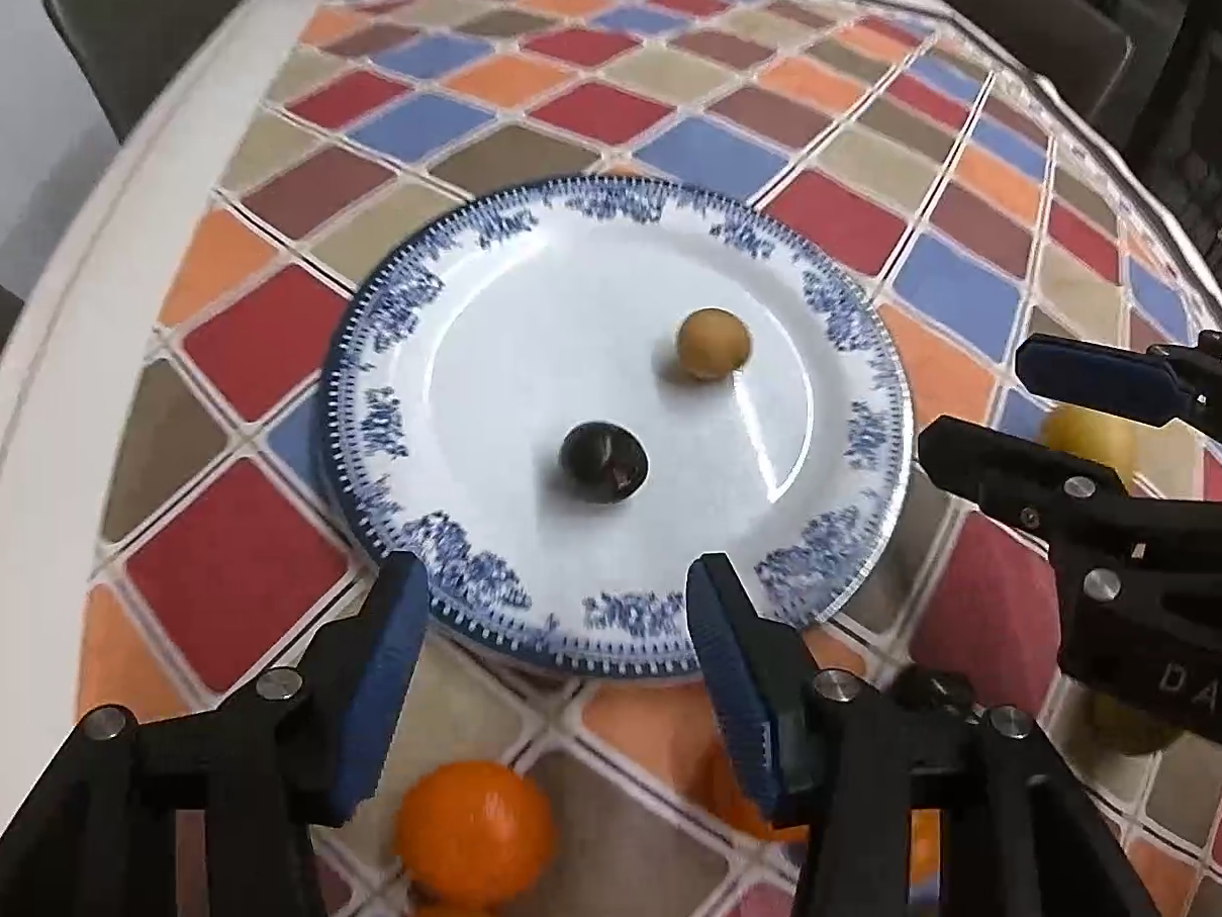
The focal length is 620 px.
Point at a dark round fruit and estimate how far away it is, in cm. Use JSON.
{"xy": [602, 462], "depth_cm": 18.5}
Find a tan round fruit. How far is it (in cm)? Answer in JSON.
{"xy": [714, 346], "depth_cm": 21.0}
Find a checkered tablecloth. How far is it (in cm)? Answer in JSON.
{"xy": [646, 128], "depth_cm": 33.0}
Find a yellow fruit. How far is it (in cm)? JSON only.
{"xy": [1088, 437], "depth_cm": 17.0}
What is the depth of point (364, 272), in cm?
26.5
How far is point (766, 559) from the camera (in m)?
0.183
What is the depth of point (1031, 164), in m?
0.347
